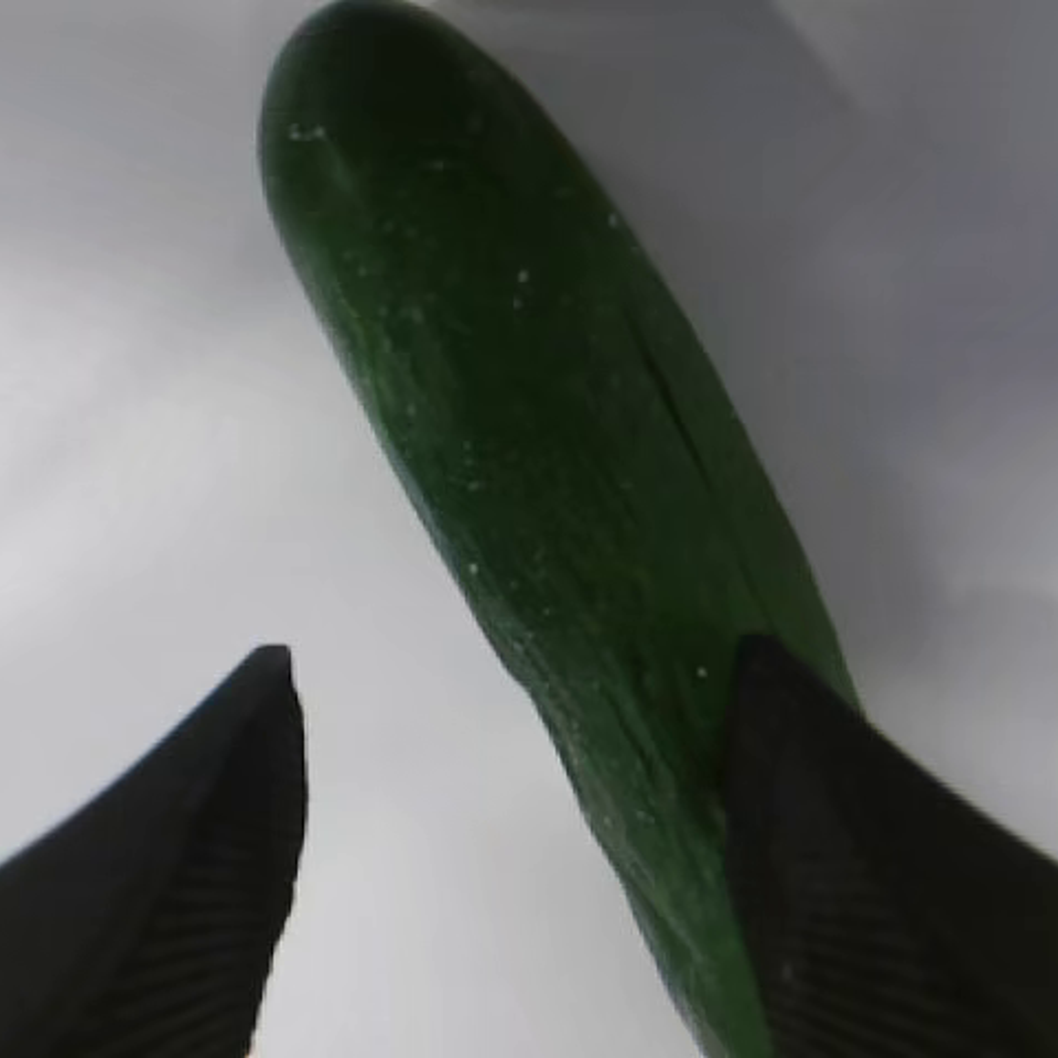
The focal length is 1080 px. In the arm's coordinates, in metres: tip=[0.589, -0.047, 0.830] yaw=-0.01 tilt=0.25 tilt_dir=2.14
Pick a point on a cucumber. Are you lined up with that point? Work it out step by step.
Cucumber: at (536, 505)
Spot straight below the gripper: (548, 575)
Gap right in the image ≈ 0.003 m
Gap up in the image ≈ 0.025 m
Image right, in the arm's axes = (cos(yaw), sin(yaw)) = (cos(-0.01), sin(-0.01)) = (1.000, -0.010)
Image up, in the arm's axes = (-sin(yaw), cos(yaw)) = (0.010, 1.000)
Move = gap right × image right + gap up × image up = 0.003 × (1.000, -0.010) + 0.025 × (0.010, 1.000) = (0.003, 0.025) m
Goal = tip + move = (0.589, -0.047) + (0.003, 0.025) = (0.592, -0.022) m
Length of the move = √(0.003² + 0.025²) = 0.025 m
Lined up (within 0.02 m)? 0.025 ≥ 0.02, so no
